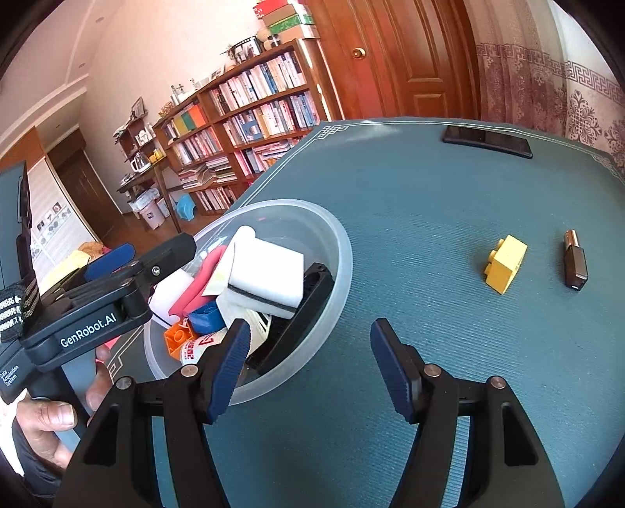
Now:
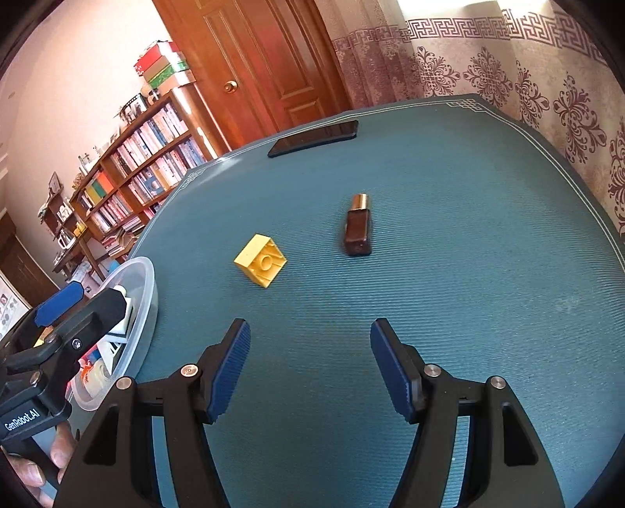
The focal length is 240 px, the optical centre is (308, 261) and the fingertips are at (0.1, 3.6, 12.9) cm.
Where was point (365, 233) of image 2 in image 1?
[584, 272]
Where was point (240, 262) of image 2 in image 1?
[502, 262]
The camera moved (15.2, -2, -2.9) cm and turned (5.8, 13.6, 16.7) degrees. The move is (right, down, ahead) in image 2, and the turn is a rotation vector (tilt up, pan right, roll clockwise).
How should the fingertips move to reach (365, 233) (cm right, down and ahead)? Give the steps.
Match in image 1: (584, 272)
Lens distortion: too large to triangulate
Depth ~ 17.4 cm
Right of the camera = (x - centre x) * depth / focal length = (365 - 308) * 17.4 / 240 = 4.1 cm
Down from the camera = (y - centre y) * depth / focal length = (233 - 261) * 17.4 / 240 = -2.0 cm
Offset = (right, down, depth) - fingertips = (4.1, -2.0, 17.4) - (0.1, 3.6, 12.9) = (4.0, -5.6, 4.5) cm
Between the fingers? no
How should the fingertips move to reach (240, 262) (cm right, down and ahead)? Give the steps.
Match in image 1: (502, 262)
Lens distortion: too large to triangulate
Depth ~ 18.6 cm
Right of the camera = (x - centre x) * depth / focal length = (240 - 308) * 18.6 / 240 = -5.3 cm
Down from the camera = (y - centre y) * depth / focal length = (262 - 261) * 18.6 / 240 = 0.1 cm
Offset = (right, down, depth) - fingertips = (-5.3, 0.1, 18.6) - (0.1, 3.6, 12.9) = (-5.4, -3.5, 5.7) cm
Between the fingers? no
